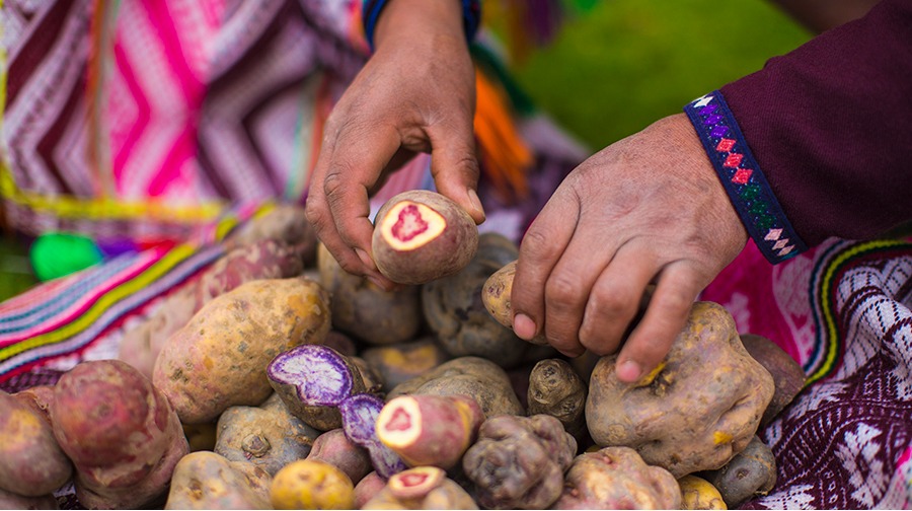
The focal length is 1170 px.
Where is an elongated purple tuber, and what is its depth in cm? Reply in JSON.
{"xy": [367, 432], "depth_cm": 60.4}
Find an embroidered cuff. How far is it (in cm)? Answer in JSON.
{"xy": [743, 177], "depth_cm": 60.6}
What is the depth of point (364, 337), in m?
0.726
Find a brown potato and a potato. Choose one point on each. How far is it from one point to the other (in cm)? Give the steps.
Brown potato: at (423, 237), depth ~ 60.7 cm
Potato: at (685, 397), depth ~ 59.1 cm
Gap across the image ~ 15.6 cm
Depth gap = 60.7 - 59.1 = 1.6 cm
Total distance = sqrt(gap across the image**2 + depth gap**2) = sqrt(15.6**2 + 1.6**2) = 15.7 cm
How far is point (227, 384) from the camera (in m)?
0.656
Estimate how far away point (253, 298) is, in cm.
67.5
